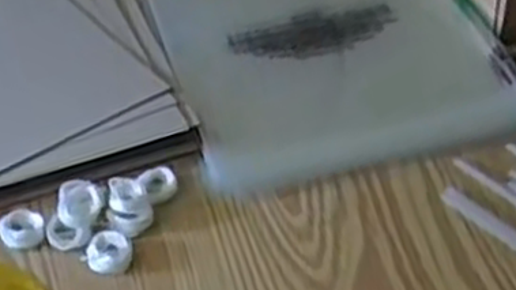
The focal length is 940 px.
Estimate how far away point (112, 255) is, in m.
0.515
